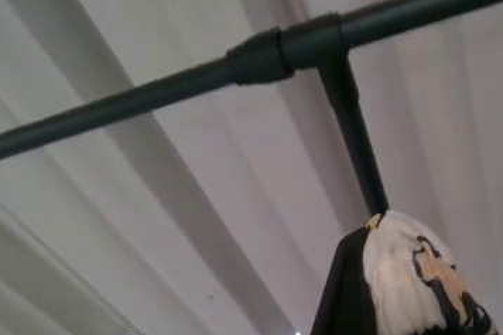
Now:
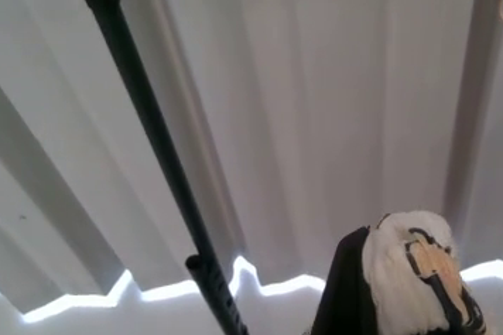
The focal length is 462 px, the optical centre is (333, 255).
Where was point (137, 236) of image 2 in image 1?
[306, 306]
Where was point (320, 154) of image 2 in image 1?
[487, 208]
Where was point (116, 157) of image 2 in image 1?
[288, 235]
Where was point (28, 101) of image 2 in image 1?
[216, 196]
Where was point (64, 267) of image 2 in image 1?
out of view
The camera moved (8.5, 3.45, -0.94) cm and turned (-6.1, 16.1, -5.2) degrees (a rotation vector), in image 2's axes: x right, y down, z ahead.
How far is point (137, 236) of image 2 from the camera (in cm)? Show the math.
Match in image 1: (306, 306)
Lens distortion: small
Without the rotation = (306, 306) rotated by (6.1, -16.1, 5.2) degrees = (168, 249)
Shift in x = 168 − 137 = 31 px
Pixels from centre = 168 − 333 = -165 px
Depth = (focal length × move right − pixels from centre × move ahead) / shift = (462 × 8.5 − (-165) × (-0.94)) / 31 = (3927 − 155.1) / 31 = 3771.9 / 31 = 121.7 cm
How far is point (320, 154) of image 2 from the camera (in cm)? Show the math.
Match in image 1: (487, 208)
Lens distortion: small
Without the rotation = (487, 208) rotated by (6.1, -16.1, 5.2) degrees = (359, 169)
Shift in x = 359 − 320 = 39 px
Pixels from centre = 359 − 333 = 26 px
Depth = (focal length × move right − pixels from centre × move ahead) / shift = (462 × 8.5 − 26 × (-0.94)) / 39 = (3927 − (-24.44)) / 39 = 3951.44 / 39 = 101.3 cm
